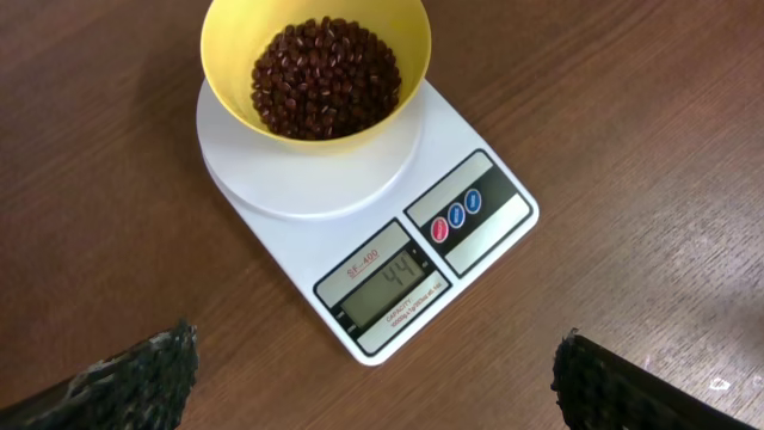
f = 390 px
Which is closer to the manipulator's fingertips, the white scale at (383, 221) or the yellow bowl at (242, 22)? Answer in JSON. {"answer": "white scale"}
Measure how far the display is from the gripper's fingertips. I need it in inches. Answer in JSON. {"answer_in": 5.6}
